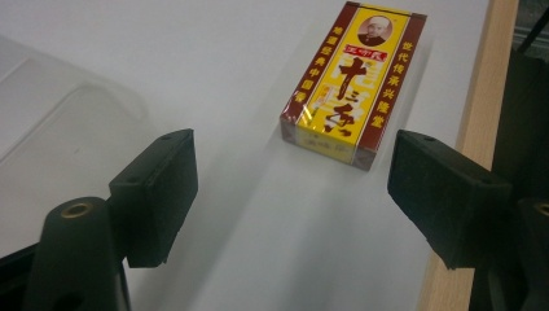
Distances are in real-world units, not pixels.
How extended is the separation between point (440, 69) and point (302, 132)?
122 mm

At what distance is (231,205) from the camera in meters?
0.170

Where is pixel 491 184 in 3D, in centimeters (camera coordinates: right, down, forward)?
(5.3, 0.7, 6.8)

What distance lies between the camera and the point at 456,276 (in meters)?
0.135

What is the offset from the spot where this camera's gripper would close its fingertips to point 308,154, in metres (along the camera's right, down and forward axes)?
(0.012, -0.003, 0.070)

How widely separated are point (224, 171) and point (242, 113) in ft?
0.155

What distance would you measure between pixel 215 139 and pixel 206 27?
12.5cm

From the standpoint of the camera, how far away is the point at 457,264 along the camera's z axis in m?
0.075

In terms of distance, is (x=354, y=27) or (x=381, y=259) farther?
(x=354, y=27)

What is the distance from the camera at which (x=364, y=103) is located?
169mm

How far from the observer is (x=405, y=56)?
0.600ft

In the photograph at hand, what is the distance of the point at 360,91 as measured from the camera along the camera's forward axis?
0.568ft

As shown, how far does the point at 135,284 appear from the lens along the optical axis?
6.01 inches

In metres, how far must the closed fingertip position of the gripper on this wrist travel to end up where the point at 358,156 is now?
0.064

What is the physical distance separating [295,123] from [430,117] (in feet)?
0.307

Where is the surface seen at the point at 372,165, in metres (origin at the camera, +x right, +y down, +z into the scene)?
(0.060, 0.006, 0.173)

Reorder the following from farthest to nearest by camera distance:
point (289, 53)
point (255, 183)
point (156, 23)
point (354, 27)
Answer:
point (156, 23)
point (289, 53)
point (354, 27)
point (255, 183)

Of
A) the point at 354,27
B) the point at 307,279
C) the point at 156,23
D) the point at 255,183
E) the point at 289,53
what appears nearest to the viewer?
the point at 307,279

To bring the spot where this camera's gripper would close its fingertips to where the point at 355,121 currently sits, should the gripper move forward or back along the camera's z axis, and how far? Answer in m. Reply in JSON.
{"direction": "forward", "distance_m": 0.052}

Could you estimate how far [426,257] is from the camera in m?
0.145

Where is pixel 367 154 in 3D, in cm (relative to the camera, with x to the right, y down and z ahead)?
(5.2, -0.1, 15.9)

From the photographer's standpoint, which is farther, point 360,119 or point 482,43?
point 482,43

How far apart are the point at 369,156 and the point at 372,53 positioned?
0.075m

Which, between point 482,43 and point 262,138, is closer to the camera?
point 262,138

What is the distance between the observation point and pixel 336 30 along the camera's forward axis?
0.665 feet

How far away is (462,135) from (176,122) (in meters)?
0.194

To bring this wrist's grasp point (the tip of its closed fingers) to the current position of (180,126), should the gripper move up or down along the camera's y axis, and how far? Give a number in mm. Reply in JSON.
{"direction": "up", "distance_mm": 23}
